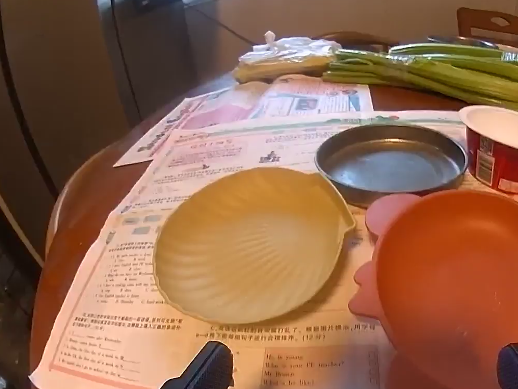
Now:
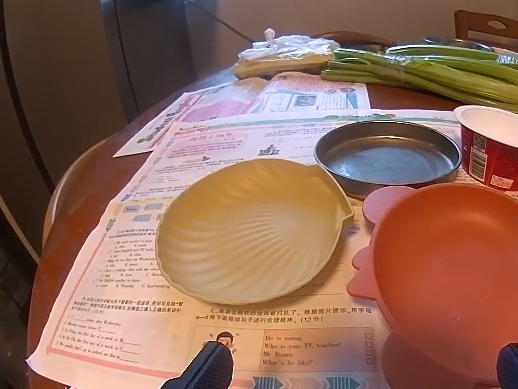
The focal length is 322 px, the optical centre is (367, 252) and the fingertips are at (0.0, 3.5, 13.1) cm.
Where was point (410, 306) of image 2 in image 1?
[415, 322]
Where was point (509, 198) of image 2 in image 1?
out of view
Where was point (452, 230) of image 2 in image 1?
[458, 239]
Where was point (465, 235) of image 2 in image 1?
[472, 245]
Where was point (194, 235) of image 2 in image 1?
[192, 249]
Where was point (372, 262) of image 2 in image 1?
[375, 276]
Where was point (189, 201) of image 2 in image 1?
[187, 213]
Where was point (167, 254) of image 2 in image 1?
[164, 270]
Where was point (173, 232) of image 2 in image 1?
[170, 246]
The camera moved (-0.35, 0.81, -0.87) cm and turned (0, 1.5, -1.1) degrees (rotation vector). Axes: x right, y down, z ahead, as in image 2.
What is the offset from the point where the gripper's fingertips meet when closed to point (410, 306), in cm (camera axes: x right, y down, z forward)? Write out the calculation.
Match in image 1: (415, 322)
Lens distortion: small
With the camera's turn undone = (415, 322) rotated by (0, -1.5, 1.1) degrees = (405, 323)
Shift in y = 323 - 306 = 17 px
Pixels from centre = 323 - 252 = 71 px
Depth = (focal length * move down - pixels from centre * move ahead) / shift = (322 * 0.81 - 71 * (-0.87)) / 17 = (260.82 - (-61.77)) / 17 = 322.59 / 17 = 19.0 cm
Right of the camera = (x - centre x) * depth / focal length = (410 - 367) * 19.0 / 322 = 2.5 cm
Down from the camera = (y - centre y) * depth / focal length = (306 - 252) * 19.0 / 322 = 3.2 cm
Offset = (right, down, depth) - fingertips = (2.5, 3.2, 19.0) - (0.0, 3.5, 13.1) = (2.5, -0.3, 5.9) cm
Between the fingers? no
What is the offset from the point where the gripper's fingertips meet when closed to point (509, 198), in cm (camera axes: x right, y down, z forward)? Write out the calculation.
Match in image 1: out of view, so can't triangulate
Estimated depth ≈ 22.3 cm
Right of the camera ≈ 10.7 cm
Down from the camera ≈ -4.1 cm
Offset = (right, down, depth) - fingertips = (10.7, -4.1, 22.3) - (0.0, 3.5, 13.1) = (10.7, -7.6, 9.2) cm
Between the fingers? no
